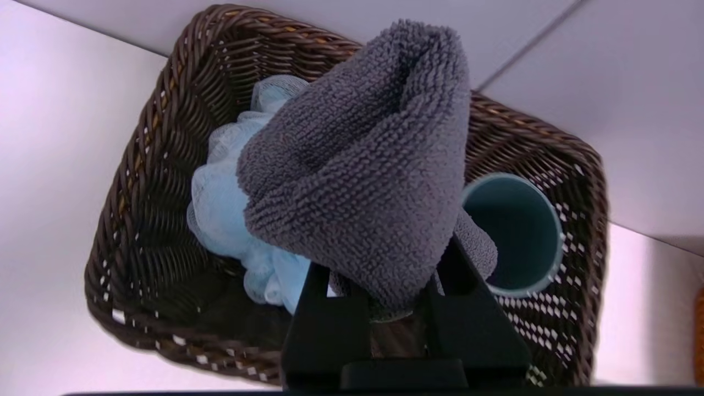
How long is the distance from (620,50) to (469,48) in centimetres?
7.6

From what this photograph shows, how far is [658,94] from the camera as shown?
20.3cm

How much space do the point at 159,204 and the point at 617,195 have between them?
37.8 centimetres

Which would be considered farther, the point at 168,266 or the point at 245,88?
the point at 245,88

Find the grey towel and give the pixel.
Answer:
[362,165]

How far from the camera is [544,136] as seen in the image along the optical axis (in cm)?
24.9

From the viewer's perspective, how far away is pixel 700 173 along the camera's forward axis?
26.1 centimetres

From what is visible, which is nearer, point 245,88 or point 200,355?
point 200,355

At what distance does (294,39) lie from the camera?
22.1cm

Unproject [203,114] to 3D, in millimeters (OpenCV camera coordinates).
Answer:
(-95, -55, 226)

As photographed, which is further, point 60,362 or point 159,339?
point 60,362

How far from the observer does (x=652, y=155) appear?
256 millimetres

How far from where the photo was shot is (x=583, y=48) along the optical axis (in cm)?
18.7

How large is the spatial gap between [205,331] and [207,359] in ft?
0.05

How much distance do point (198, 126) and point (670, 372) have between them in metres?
0.50

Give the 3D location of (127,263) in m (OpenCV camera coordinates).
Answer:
(-0.115, 0.033, 0.180)

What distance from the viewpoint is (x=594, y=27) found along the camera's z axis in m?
0.17

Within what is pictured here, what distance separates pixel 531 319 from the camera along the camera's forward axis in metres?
0.26
